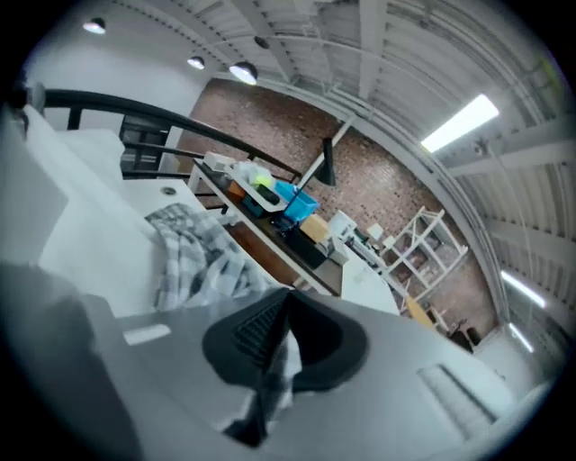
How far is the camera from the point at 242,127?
10.191ft

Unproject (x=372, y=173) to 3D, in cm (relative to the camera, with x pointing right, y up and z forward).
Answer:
(154.2, 96.6, 224.6)

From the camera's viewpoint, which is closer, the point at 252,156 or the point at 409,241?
the point at 252,156

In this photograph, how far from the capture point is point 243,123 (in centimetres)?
308.0

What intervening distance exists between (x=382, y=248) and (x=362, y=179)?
1410 millimetres

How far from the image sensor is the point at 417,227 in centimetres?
204.9

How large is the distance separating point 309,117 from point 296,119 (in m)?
0.287

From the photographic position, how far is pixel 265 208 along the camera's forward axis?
2.017 ft

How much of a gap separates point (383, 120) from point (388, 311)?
2709 mm

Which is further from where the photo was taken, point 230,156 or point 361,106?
point 230,156

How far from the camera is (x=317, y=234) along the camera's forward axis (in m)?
0.620

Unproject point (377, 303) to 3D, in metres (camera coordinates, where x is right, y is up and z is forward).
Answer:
(0.517, -0.468, 0.657)

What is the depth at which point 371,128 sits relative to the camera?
2056mm

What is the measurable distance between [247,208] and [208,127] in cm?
67.8

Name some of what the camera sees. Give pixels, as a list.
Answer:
- checked pillowcase [193,248]

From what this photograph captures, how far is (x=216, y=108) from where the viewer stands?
3.377 meters

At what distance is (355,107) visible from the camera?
1837 millimetres

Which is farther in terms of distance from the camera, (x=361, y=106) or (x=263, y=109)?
(x=263, y=109)
